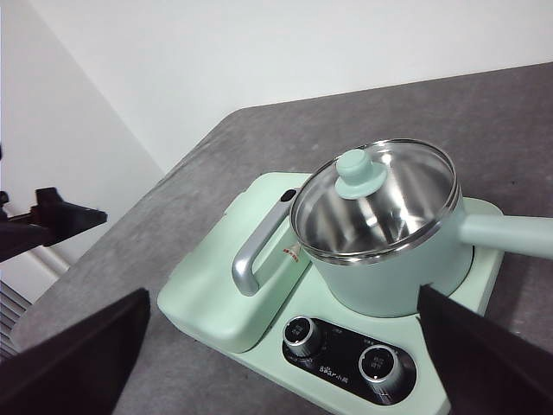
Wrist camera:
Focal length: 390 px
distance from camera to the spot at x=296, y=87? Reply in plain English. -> Relative to the camera, the spot at x=296, y=87 sits at a depth of 96.5 cm.
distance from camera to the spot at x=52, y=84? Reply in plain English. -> Relative to the camera, the spot at x=52, y=84 sits at a depth of 135.5 cm.
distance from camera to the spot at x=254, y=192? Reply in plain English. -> Relative to the camera, the spot at x=254, y=192 sits at a depth of 57.4 cm.
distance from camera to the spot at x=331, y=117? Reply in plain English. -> Relative to the camera, the spot at x=331, y=117 sits at a depth of 83.7 cm.
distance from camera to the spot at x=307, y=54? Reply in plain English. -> Relative to the camera, the spot at x=307, y=54 sits at a depth of 88.1 cm.
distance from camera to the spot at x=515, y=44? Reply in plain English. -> Relative to the camera, the spot at x=515, y=44 sits at a depth of 63.8 cm.
